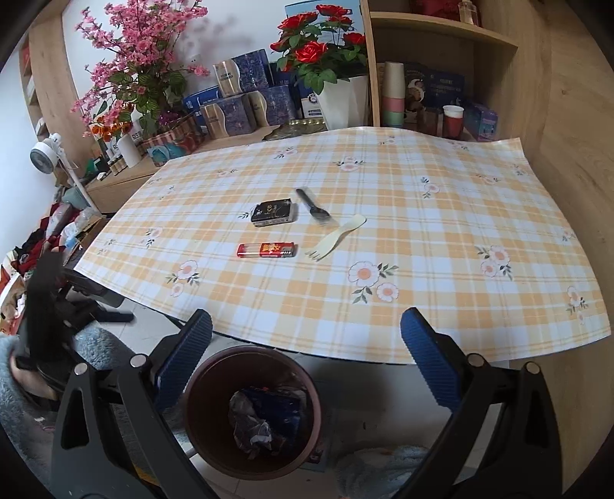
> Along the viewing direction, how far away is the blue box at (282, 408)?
Maybe 39.6cm.
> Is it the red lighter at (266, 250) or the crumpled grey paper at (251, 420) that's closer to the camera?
The red lighter, it seems.
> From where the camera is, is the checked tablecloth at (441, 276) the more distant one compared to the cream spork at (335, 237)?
No
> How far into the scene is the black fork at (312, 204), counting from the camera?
The depth is 39.8cm.
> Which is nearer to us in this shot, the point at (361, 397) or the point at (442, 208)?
That's the point at (442, 208).
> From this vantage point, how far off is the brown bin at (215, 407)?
It's about 40.0cm away.
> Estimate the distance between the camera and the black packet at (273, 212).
Looks like 37.9cm.
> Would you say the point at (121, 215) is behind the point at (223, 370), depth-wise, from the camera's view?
Yes
